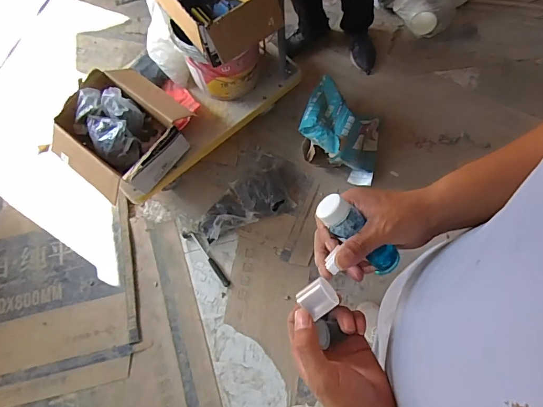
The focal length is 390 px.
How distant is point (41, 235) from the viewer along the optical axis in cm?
155.7

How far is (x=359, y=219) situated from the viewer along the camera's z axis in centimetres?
40.6

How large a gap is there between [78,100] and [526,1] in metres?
2.043

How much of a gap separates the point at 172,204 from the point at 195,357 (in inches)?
22.55

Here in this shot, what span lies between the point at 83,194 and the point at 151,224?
0.359 meters

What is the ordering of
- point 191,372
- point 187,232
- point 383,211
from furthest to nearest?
point 187,232 > point 191,372 > point 383,211

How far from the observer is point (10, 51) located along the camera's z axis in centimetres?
185.5

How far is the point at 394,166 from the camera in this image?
1548 mm

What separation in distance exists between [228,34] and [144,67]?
22.53 inches

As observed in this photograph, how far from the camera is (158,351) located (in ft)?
4.610

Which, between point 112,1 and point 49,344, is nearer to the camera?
point 49,344

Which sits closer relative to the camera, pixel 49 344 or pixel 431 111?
pixel 49 344

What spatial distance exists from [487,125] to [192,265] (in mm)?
1324

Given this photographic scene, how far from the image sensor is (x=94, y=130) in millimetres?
1348

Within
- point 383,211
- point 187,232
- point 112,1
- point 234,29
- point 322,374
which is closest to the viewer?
point 322,374

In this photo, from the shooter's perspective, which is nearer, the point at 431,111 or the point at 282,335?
the point at 282,335

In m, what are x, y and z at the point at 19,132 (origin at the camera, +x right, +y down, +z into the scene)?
(-1.119, -0.319, 1.733)

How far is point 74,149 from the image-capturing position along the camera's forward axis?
129.8cm

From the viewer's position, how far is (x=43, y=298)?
1.480 meters

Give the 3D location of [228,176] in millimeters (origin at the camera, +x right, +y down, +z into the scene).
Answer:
(-178, -115, 1614)

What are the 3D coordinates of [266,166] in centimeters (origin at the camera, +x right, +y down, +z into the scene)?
(-2.0, -15.6, 161.0)

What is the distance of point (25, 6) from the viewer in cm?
192.8

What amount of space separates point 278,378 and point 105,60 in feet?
5.245
